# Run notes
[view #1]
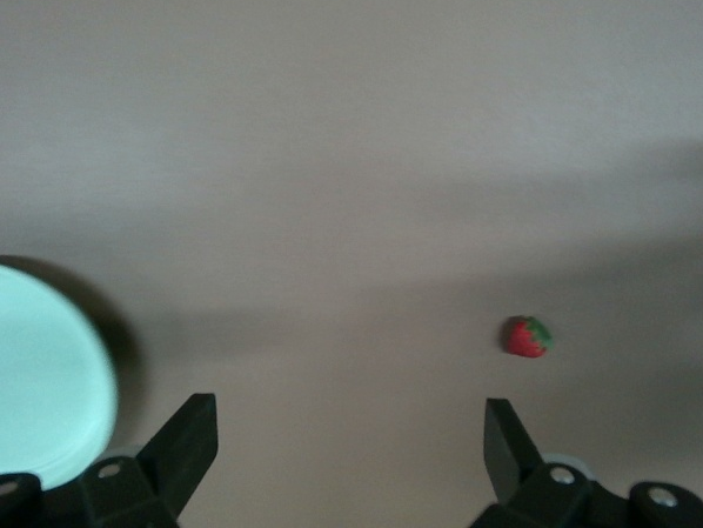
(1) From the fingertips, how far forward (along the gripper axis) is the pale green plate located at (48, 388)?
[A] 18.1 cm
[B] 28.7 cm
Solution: A
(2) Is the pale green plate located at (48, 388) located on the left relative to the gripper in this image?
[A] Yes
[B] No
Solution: A
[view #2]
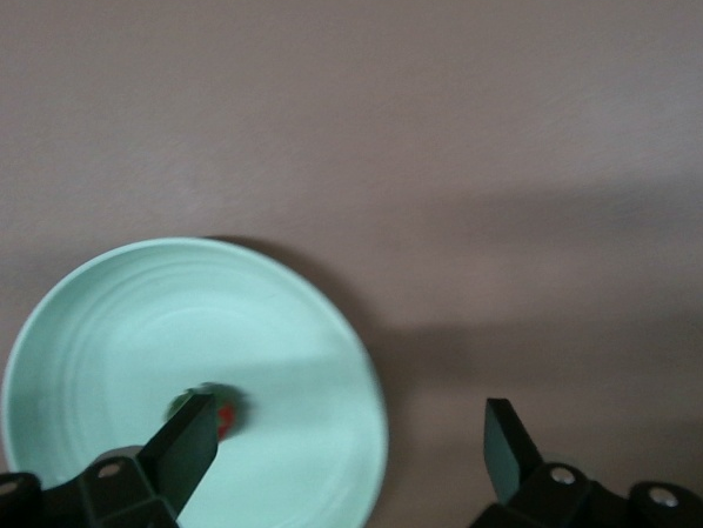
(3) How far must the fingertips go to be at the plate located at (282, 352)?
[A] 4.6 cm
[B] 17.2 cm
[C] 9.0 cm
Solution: C
